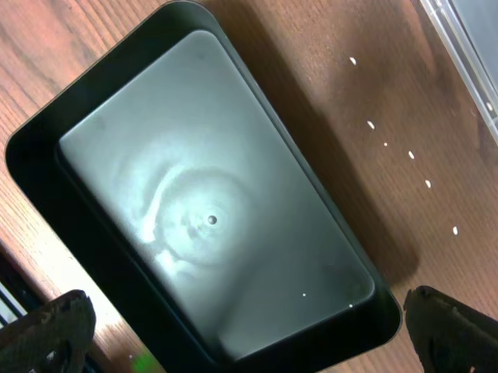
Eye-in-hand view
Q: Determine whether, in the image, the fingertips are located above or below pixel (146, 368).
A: above
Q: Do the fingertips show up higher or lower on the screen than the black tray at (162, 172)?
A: lower
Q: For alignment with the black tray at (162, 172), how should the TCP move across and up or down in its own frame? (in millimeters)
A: 67 mm to the left, 36 mm down
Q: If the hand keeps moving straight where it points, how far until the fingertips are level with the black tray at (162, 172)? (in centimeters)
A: 17.7 cm
